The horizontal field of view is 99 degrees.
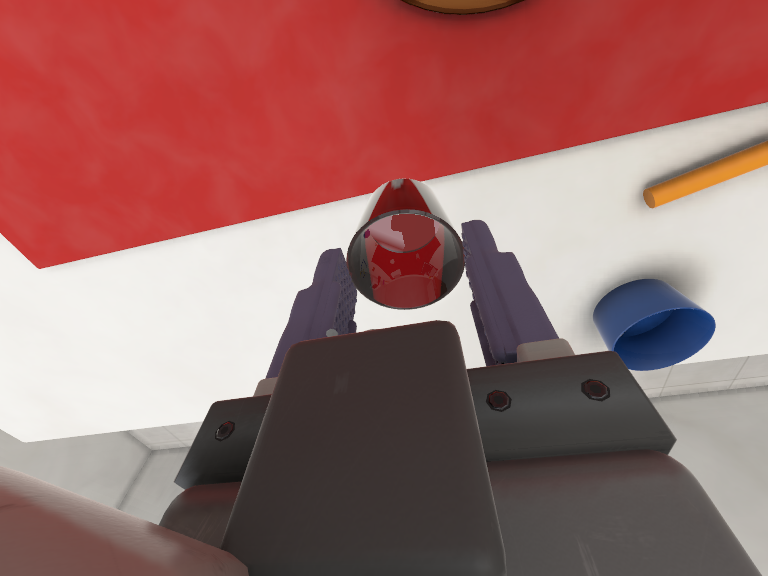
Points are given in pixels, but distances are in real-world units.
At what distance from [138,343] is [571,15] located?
0.610 m

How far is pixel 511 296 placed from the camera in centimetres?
10.0

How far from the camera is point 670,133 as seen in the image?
11.31 inches

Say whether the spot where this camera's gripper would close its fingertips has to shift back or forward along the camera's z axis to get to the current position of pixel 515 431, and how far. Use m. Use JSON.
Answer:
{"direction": "back", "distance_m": 0.098}

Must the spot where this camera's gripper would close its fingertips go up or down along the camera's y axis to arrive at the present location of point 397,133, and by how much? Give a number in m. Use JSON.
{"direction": "up", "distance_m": 0.122}

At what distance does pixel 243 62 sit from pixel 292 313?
0.805 ft

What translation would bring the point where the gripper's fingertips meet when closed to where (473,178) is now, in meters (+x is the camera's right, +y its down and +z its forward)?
(0.076, -0.092, 0.159)

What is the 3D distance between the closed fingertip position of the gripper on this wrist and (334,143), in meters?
0.187

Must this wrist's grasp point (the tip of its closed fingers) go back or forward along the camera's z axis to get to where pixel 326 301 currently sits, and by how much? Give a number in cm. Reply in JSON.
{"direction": "back", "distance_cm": 3.5}

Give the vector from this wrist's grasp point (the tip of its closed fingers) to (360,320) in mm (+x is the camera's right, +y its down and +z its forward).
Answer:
(-41, 56, 276)

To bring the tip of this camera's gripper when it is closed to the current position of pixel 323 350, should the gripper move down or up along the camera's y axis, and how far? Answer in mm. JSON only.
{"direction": "down", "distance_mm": 24}

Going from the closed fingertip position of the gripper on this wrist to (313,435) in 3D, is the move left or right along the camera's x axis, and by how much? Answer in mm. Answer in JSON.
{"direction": "left", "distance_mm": 20}

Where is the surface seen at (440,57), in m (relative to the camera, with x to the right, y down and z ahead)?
(0.044, -0.178, 0.253)

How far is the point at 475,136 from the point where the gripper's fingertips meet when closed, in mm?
189

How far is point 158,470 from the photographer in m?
2.129

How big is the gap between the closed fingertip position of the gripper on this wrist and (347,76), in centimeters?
19.2

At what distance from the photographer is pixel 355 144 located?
0.294 metres

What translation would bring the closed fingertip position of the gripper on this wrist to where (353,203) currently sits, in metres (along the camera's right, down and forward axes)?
(-0.041, -0.073, 0.177)

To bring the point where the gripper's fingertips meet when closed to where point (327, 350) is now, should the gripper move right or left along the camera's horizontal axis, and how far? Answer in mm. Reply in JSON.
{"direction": "left", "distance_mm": 20}

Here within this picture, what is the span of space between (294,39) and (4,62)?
0.238 metres
